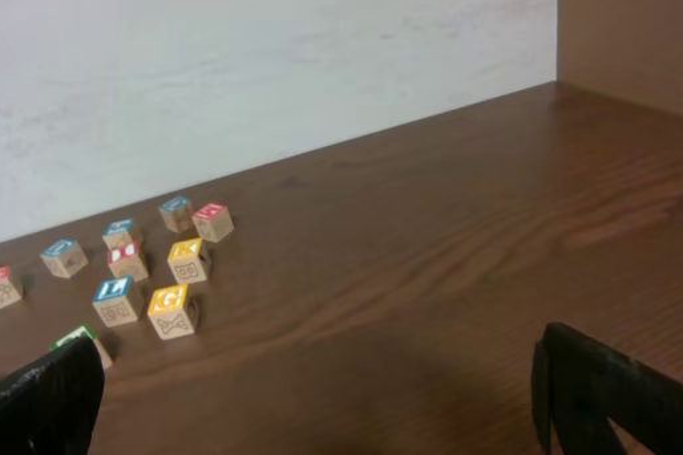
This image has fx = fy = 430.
- If the gripper moves 430 millimetres in the direction it points, is it still short of the yellow-faced cube near (x=173, y=308), or not? Yes or no?
- no
- Where does the blue-edged cube near (x=117, y=301) sit, left or right, with respect to the gripper?
- left
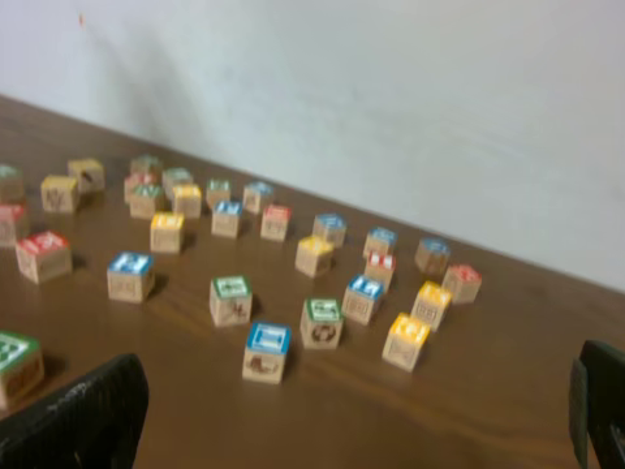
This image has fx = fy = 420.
- If the gripper moves 500 millimetres in the direction it points, is it still short of the blue-edged cube near (x=268, y=340), or not? Yes or no?
- no
- Where does the yellow-faced cube near (x=410, y=331) sit, left or right, with respect to the gripper?
- right
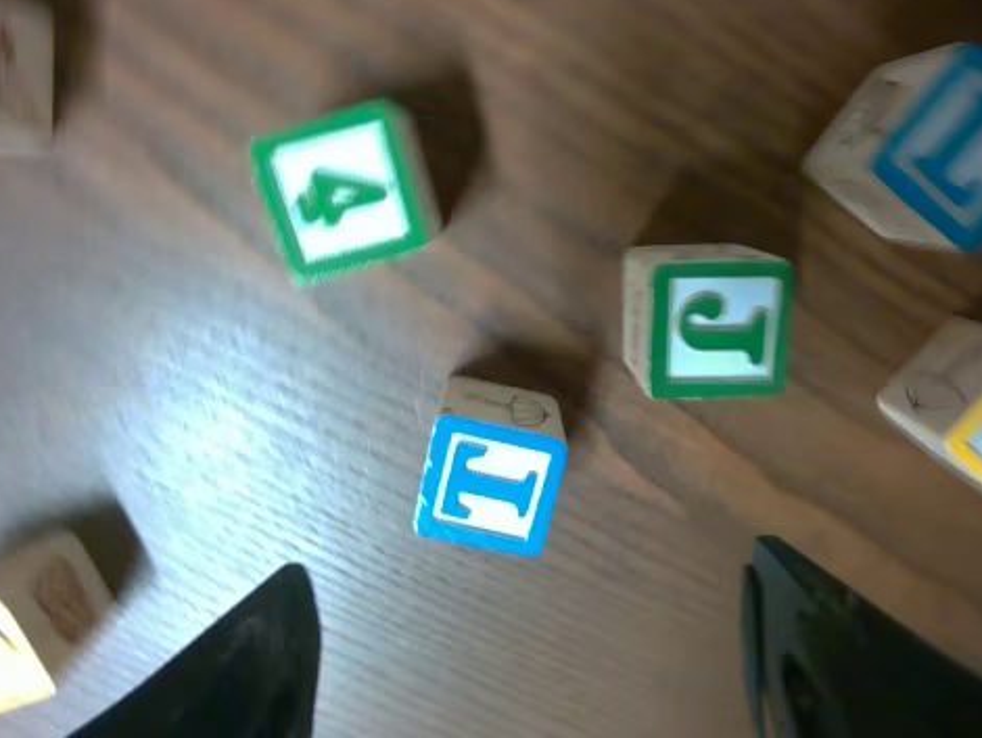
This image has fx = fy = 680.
- If the gripper moves 100 millimetres in the direction it points, is it still short of the green block near (x=339, y=172), or not? Yes or no?
- no
- Where does the green block near (x=339, y=172) sit, left or right, with respect to the gripper?
- left
